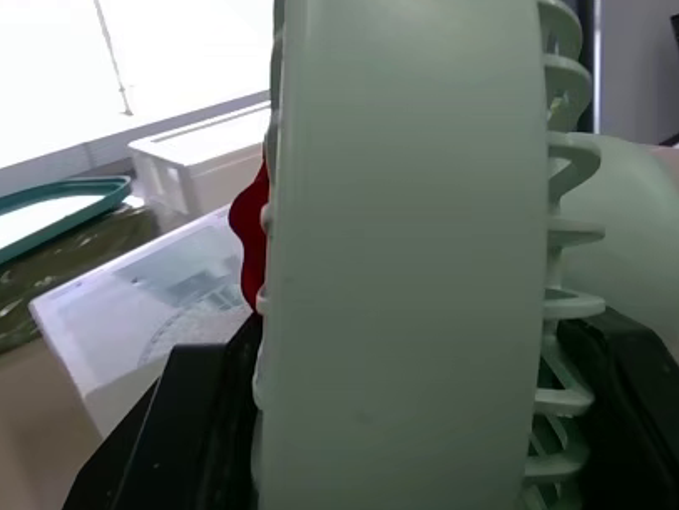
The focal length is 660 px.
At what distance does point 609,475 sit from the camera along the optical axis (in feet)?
0.217

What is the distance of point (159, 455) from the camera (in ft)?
0.198

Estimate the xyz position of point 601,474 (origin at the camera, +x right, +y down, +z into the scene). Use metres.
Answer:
(0.028, 0.023, 0.068)

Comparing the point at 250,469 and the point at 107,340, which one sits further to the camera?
the point at 107,340

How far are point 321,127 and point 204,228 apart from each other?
1.163ft

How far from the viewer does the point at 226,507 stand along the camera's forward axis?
0.060 meters

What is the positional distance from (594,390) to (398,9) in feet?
0.146

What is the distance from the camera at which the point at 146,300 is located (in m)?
0.337

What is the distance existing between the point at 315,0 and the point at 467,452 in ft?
0.140

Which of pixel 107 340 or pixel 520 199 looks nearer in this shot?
pixel 520 199

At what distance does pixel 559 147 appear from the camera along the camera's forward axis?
6.9 centimetres

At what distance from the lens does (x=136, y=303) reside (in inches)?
13.21

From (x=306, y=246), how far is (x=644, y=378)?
3.8 centimetres

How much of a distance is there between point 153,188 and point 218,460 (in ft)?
1.729

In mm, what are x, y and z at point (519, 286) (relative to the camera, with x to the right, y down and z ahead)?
(16, 3, 57)

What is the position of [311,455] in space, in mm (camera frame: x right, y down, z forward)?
(-2, 17, 56)

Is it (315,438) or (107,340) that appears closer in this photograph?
(315,438)

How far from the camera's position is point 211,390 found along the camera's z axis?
0.067 m

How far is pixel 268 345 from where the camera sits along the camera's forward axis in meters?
0.057

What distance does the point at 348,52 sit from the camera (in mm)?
59

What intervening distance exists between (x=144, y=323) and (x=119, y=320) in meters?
0.015
